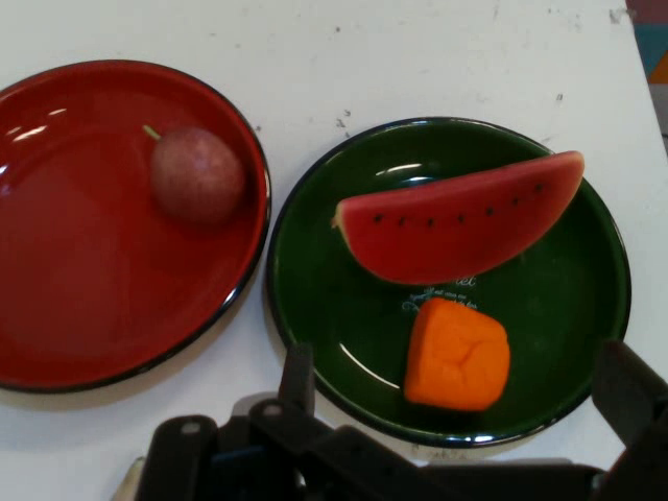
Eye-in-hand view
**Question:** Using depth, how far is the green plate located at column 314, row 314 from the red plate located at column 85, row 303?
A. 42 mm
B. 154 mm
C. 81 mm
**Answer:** B. 154 mm

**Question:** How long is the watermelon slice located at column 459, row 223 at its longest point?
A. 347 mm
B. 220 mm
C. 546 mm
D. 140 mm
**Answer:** D. 140 mm

